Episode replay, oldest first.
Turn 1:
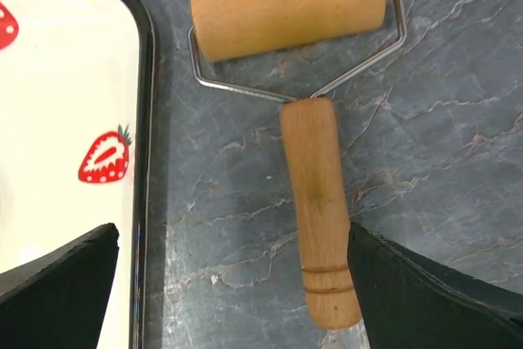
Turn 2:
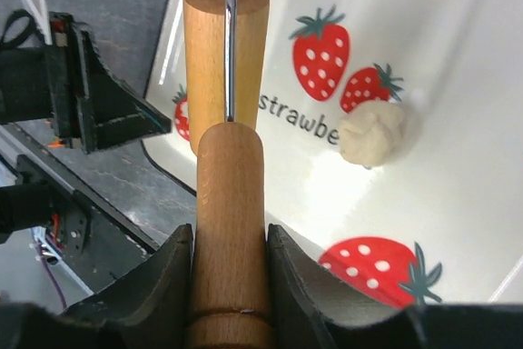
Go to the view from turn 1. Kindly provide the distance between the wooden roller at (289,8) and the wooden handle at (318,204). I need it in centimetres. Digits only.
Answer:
10
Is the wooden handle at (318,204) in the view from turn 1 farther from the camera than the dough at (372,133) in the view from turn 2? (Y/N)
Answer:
N
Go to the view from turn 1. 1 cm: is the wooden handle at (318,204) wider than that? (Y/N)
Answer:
Y
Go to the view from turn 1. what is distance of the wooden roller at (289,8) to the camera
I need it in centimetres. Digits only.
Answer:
19
